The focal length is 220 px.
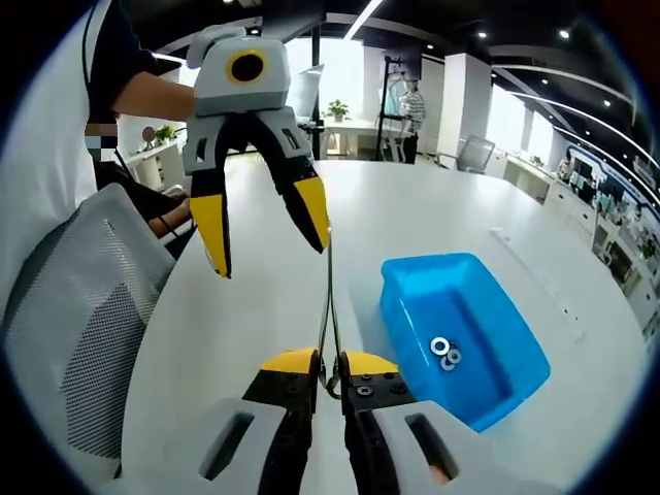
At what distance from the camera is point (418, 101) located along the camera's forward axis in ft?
5.161

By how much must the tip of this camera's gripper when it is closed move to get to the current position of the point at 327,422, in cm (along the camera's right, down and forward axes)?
(-0.7, 6.7, 0.3)

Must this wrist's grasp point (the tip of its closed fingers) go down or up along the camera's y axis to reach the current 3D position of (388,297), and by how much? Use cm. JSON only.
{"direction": "up", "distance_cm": 2.0}

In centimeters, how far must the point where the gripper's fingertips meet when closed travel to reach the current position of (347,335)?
7.1

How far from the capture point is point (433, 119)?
11.221ft

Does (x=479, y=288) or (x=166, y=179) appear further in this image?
(x=166, y=179)

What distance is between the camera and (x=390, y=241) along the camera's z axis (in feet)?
1.039

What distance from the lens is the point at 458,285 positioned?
0.228 m

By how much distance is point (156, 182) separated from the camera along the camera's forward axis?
255.2 centimetres

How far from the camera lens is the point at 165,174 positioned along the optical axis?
8.042 ft

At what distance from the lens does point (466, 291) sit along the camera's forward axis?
8.57 inches

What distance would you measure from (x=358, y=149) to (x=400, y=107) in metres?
1.211

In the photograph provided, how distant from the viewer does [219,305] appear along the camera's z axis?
21.2cm

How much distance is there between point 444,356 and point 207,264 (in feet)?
0.991

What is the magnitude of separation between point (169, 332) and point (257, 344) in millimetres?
105

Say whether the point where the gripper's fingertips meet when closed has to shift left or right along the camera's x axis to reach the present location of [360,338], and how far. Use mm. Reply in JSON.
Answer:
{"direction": "right", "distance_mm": 23}

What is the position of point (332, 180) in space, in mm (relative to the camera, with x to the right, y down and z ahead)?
(3, -176, 517)

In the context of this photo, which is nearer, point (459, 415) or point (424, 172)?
point (459, 415)

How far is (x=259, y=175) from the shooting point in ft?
1.821

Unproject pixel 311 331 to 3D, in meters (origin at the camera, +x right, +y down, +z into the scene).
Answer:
(-0.018, 0.075, 0.196)

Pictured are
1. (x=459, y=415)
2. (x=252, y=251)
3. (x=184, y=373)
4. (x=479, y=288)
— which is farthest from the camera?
(x=252, y=251)

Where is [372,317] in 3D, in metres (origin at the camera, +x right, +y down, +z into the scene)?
(0.042, 0.066, 0.212)

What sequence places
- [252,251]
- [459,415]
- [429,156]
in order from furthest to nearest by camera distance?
[429,156]
[252,251]
[459,415]

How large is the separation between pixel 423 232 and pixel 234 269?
0.966ft

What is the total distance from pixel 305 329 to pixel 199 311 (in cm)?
12.0

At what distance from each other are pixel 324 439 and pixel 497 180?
1090 millimetres

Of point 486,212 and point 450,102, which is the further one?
point 450,102
